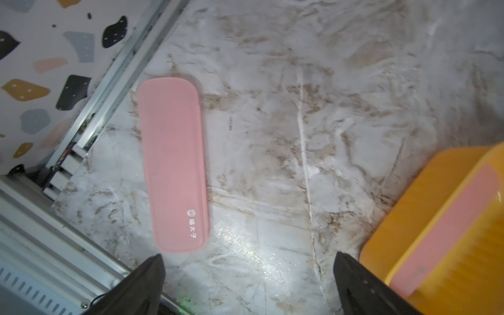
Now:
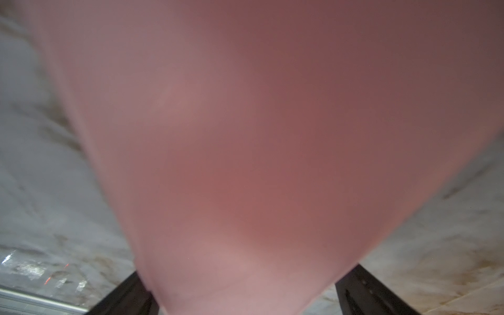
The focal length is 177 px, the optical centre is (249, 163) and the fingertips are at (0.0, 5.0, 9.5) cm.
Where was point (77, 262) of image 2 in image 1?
[123, 198]
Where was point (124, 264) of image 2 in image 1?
[141, 195]
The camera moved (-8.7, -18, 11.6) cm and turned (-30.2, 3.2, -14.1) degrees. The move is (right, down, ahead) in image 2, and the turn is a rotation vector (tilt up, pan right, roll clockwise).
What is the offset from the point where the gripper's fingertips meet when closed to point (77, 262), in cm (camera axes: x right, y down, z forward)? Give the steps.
Same point in image 1: (123, 198)
Lens distortion: small
Without the rotation = (123, 198) rotated by (30.2, -3.2, 14.1) degrees = (102, 63)
Shift in y = 63 - 262 = -199 px
Pixels from centre = 63 - 163 = -100 px
Depth = (focal length * move down - pixels from centre * move ahead) / shift = (177 * (-18) - (-100) * 11.6) / (-199) = (-3186 - (-1160)) / (-199) = -2026 / (-199) = 10.2 cm
Right of the camera ~ -10.0 cm
Down from the camera ~ 5.3 cm
From the fingertips = (right, down, depth) - fingertips = (-10.0, 5.3, 10.2) - (0.0, 5.0, 9.5) = (-10.0, 0.3, 0.7) cm
Between the fingers? no
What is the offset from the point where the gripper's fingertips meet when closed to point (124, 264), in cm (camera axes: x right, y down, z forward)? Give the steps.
Same point in image 1: (141, 195)
Lens distortion: small
Without the rotation = (141, 195) rotated by (30.2, -3.2, 14.1) degrees = (123, 65)
Shift in y = 65 - 264 = -199 px
Pixels from centre = 65 - 163 = -98 px
Depth = (focal length * move down - pixels from centre * move ahead) / shift = (177 * (-18) - (-98) * 11.6) / (-199) = (-3186 - (-1136.8)) / (-199) = -2049.2 / (-199) = 10.3 cm
Right of the camera ~ -7.3 cm
Down from the camera ~ 5.5 cm
From the fingertips = (right, down, depth) - fingertips = (-7.3, 5.5, 10.3) - (0.0, 5.0, 9.5) = (-7.3, 0.5, 0.8) cm
Between the fingers? no
